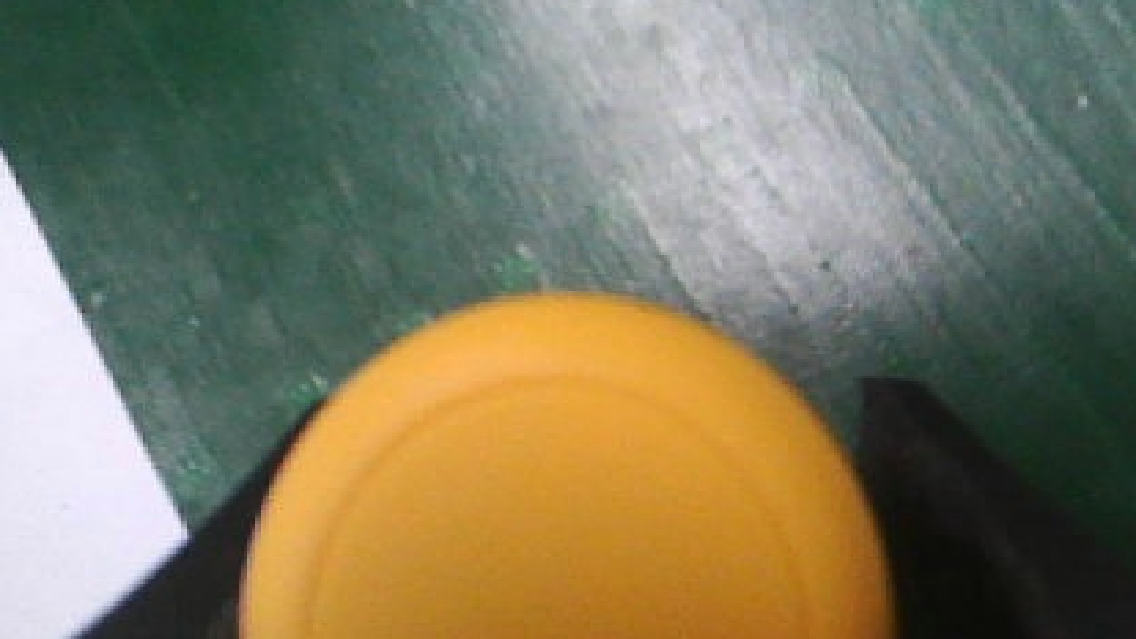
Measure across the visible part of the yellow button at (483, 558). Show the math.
Actual size ≈ 3.8 cm
Edges: (251, 558), (882, 558)
Size in the image = 882 - 251 = 631 px
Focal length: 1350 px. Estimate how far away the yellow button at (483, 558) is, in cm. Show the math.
Distance = focal length × actual size / size in the image = 1350 × 3.8 / 631 = 8.1 cm
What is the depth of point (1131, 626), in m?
0.078
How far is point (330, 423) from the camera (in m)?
0.086
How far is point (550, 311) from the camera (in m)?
0.089
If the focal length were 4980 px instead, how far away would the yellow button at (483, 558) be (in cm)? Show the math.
Distance = focal length × actual size / size in the image = 4980 × 3.8 / 631 = 30.0 cm
